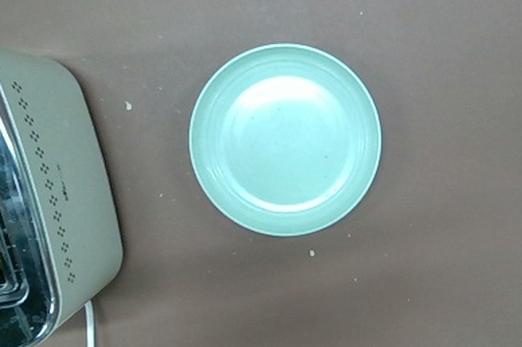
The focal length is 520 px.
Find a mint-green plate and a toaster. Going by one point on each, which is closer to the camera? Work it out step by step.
Mint-green plate: at (283, 123), depth ≈ 55.4 cm
Toaster: at (15, 107), depth ≈ 39.5 cm
Compare the depths: 39.5 < 55.4
Closer: toaster
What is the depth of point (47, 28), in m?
0.537
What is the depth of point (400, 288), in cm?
59.4
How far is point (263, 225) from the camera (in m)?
0.562
